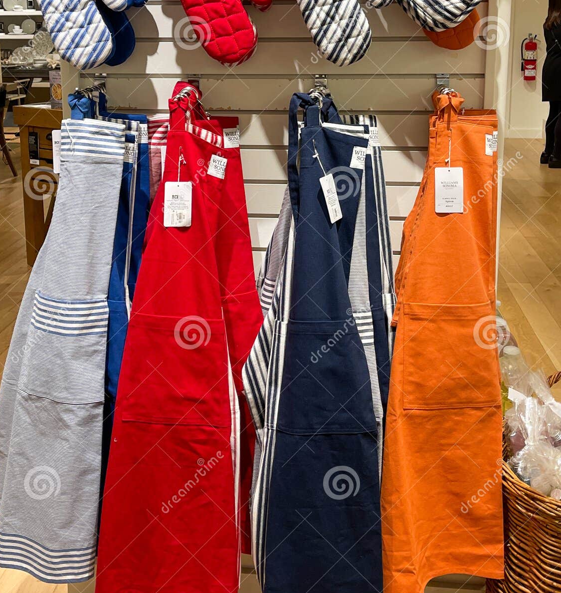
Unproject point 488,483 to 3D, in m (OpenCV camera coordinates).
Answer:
(0.48, 0.43, 1.96)

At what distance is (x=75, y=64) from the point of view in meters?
1.96

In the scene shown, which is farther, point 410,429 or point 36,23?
point 36,23

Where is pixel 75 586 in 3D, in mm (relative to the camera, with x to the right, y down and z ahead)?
(-564, 795, 2315)

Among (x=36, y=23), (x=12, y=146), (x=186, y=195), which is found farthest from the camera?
(x=36, y=23)

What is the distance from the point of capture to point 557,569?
1.87 m

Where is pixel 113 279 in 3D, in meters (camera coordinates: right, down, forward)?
(-0.38, -0.04, 1.90)

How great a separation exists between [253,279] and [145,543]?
2.15 feet

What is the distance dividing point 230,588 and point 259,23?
1383 millimetres

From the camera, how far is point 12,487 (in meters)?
1.94

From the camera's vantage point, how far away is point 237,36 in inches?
79.5

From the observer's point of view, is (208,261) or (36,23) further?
(36,23)

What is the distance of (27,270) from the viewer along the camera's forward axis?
540 cm

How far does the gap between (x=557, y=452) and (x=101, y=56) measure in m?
1.42

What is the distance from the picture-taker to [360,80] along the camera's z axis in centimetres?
216

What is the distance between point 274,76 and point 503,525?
4.11 ft

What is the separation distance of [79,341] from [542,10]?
1117 cm

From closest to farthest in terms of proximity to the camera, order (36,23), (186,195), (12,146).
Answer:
(186,195) → (12,146) → (36,23)

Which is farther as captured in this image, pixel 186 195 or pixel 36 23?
pixel 36 23

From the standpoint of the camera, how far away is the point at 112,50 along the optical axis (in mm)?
2017

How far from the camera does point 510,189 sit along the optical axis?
8.02 meters

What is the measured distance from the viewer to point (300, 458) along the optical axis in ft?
6.00

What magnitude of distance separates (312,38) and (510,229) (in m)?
4.97
